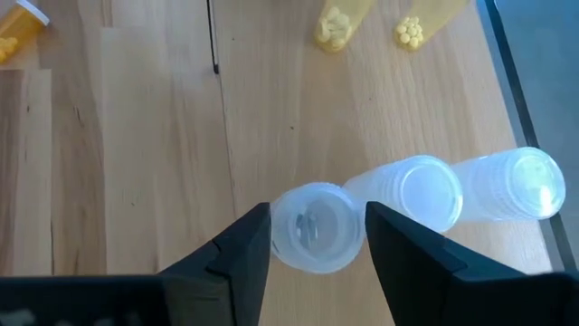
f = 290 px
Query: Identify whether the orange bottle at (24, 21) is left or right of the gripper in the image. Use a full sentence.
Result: For alignment with the orange bottle at (24, 21), the direction of travel is left.
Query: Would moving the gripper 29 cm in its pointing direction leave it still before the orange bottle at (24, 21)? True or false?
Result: False
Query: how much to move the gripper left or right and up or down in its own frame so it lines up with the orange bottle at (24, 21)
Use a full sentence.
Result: To center the orange bottle at (24, 21) on the tool axis, the gripper moves 26.7 cm left and 8.5 cm up.
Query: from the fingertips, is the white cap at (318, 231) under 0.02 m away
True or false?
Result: True
